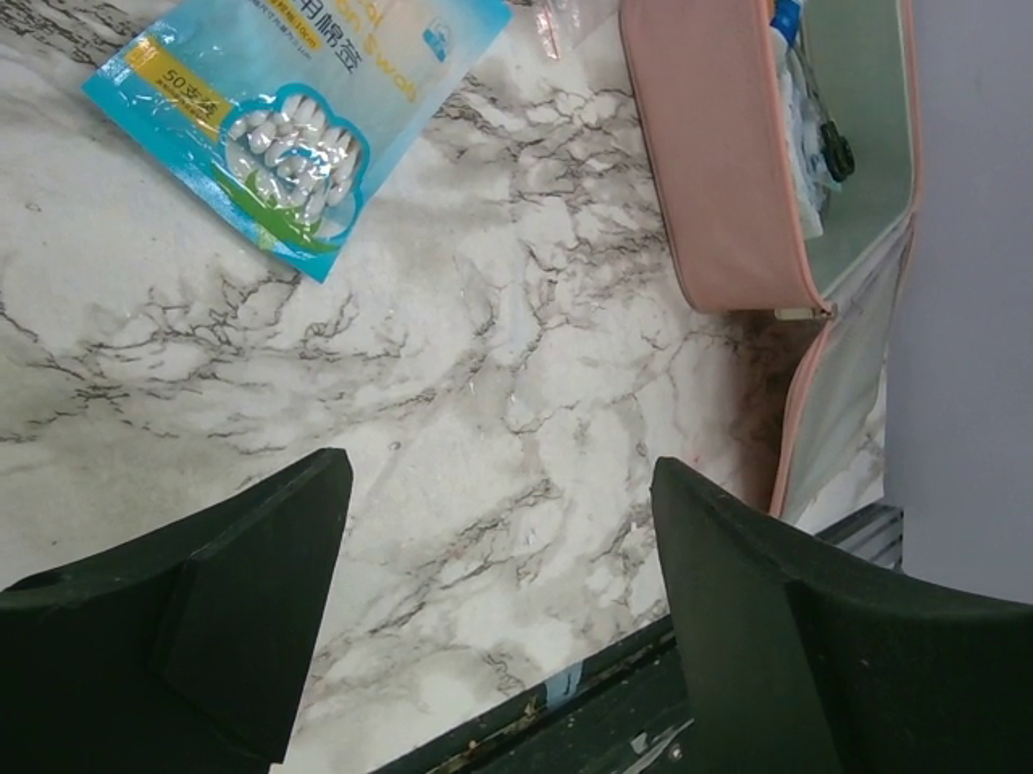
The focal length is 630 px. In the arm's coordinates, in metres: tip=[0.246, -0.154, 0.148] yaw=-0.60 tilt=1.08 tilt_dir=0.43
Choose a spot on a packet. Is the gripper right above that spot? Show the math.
Packet: pixel (281, 105)
Where the gripper would land: (269, 438)
Offset right in the picture ≈ -0.003 m
Offset up in the picture ≈ 0.123 m
Picture right, in the arm's axes = (cos(yaw), sin(yaw)) = (cos(-0.60), sin(-0.60)) = (0.825, -0.565)
Picture up, in the arm's axes = (-sin(yaw), cos(yaw)) = (0.565, 0.825)
Move = offset right × picture right + offset up × picture up = -0.003 × (0.825, -0.565) + 0.123 × (0.565, 0.825) = (0.067, 0.103) m
Target = tip + move = (0.246, -0.154) + (0.067, 0.103) = (0.313, -0.051) m
Length of the move = √(0.067² + 0.103²) = 0.123 m
Lined up (within 0.02 m)? 0.123 ≥ 0.02, so no
